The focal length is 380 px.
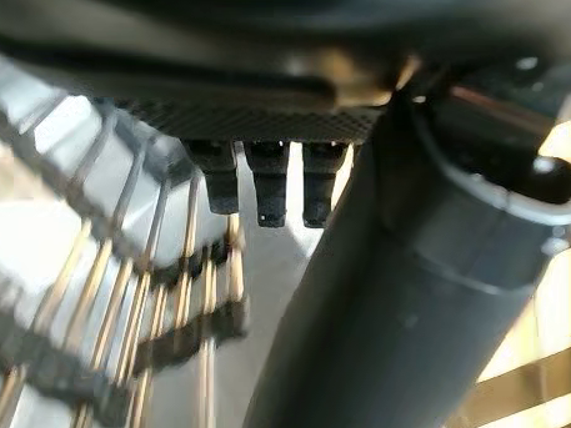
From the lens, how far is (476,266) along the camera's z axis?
0.047m

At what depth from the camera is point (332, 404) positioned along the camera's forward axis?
0.192ft

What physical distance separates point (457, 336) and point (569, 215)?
0.021 m

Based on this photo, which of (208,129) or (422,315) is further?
(208,129)

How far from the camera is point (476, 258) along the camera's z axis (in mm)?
46

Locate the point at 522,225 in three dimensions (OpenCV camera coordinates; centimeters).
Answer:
(2.8, 0.1, 4.4)

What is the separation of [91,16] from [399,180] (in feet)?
0.134

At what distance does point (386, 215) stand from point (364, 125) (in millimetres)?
25

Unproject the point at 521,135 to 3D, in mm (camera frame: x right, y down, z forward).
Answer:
(31, -10, 50)

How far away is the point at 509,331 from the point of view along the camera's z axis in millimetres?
56

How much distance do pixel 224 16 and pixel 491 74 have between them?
0.033m

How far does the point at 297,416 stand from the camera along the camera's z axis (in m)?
0.063

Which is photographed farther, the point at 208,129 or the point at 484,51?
the point at 208,129

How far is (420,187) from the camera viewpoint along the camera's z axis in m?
0.047

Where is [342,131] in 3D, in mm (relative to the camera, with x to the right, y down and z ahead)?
(11, -16, 74)

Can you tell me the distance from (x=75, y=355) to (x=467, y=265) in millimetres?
181

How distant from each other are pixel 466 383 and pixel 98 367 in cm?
17.5

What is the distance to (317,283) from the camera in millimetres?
61

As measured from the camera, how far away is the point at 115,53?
0.050 metres

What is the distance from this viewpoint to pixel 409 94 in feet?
0.171
